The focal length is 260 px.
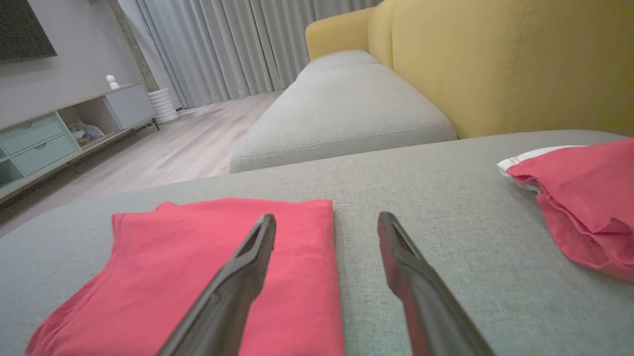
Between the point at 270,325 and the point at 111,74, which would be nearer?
the point at 270,325

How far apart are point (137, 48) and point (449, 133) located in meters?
3.52

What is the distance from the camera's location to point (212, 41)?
3.43 m

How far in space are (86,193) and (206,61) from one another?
252.1 centimetres

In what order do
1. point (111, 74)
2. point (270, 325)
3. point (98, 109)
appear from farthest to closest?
1. point (111, 74)
2. point (98, 109)
3. point (270, 325)

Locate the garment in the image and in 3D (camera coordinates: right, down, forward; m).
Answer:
[171,263], at (-0.111, 0.065, 0.191)

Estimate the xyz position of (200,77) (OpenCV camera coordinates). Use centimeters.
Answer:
(-157.6, -135.9, 363.0)

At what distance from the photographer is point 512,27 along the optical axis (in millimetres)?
427

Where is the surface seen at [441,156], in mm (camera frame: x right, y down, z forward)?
(163, -29, 336)

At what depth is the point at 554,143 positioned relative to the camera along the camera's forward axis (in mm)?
325

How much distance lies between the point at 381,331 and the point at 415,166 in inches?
8.68

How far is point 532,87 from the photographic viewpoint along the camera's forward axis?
443 mm

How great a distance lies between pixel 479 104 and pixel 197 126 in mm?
2641

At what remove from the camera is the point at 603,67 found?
0.41 meters

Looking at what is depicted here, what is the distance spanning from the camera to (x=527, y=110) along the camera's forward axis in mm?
462

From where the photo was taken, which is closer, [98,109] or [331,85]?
[331,85]

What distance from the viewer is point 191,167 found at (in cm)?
163.1

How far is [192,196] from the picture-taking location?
370mm
